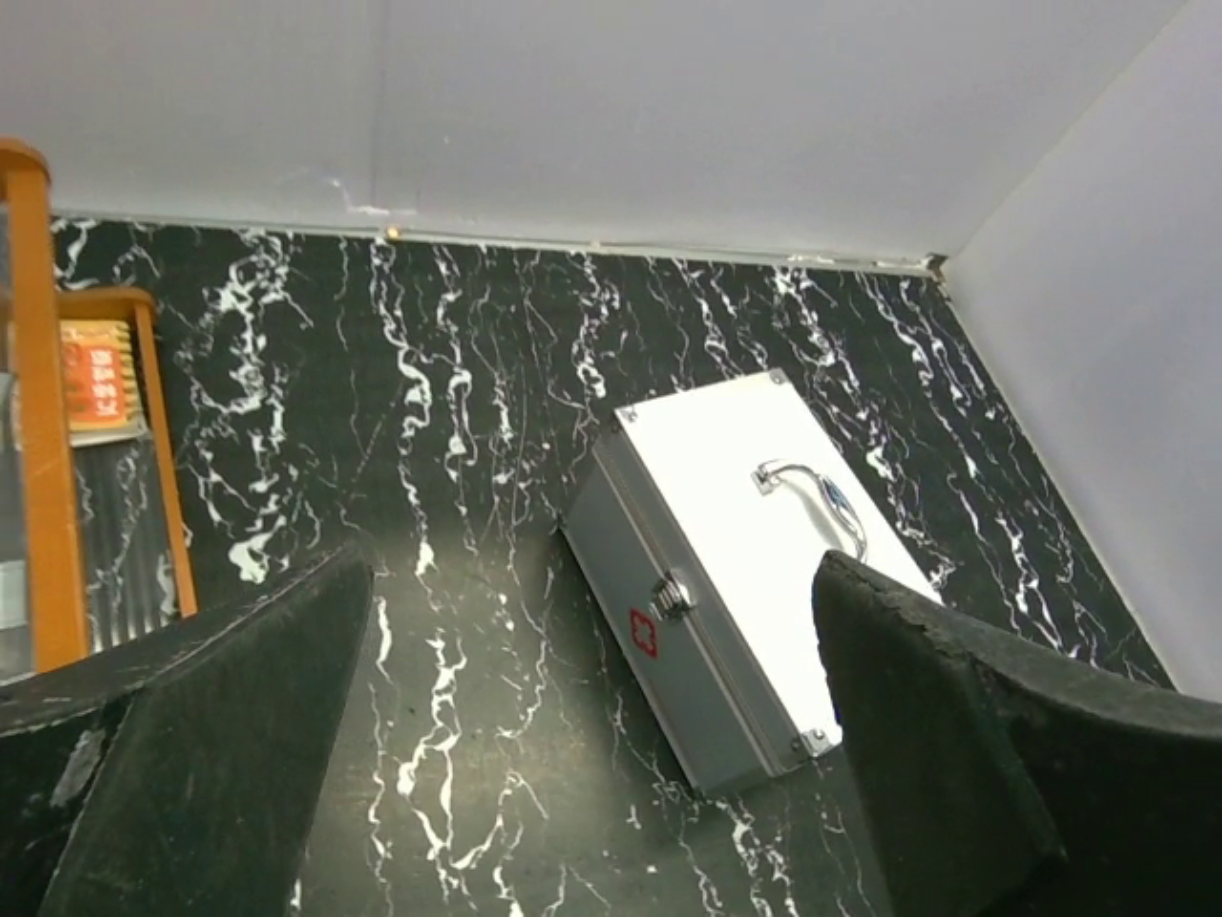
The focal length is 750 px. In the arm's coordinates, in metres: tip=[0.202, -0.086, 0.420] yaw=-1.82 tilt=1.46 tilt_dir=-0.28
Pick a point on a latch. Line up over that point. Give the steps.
Latch: at (669, 598)
Going straight down, the gripper lands at: (399, 830)
Gap right in the picture ≈ 0.143 m
Gap up in the picture ≈ 0.130 m
Picture right, in the arm's axes = (cos(yaw), sin(yaw)) = (cos(-1.82), sin(-1.82)) = (-0.247, -0.969)
Picture up, in the arm's axes = (-sin(yaw), cos(yaw)) = (0.969, -0.247)
Move = gap right * picture right + gap up * picture up = 0.143 * (-0.247, -0.969) + 0.130 * (0.969, -0.247) = (0.091, -0.171) m
Goal = tip + move = (0.202, -0.086) + (0.091, -0.171) = (0.293, -0.257) m
Length of the move = sqrt(0.091^2 + (-0.171)^2) = 0.194 m
Lined up already (within 0.02 m)? 0.194 >= 0.02, so no
